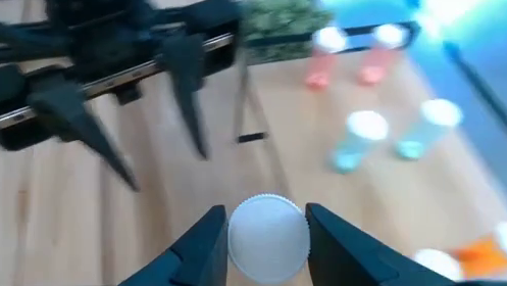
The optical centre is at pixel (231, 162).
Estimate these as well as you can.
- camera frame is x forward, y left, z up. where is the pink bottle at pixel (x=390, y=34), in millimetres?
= (317, -149, 123)
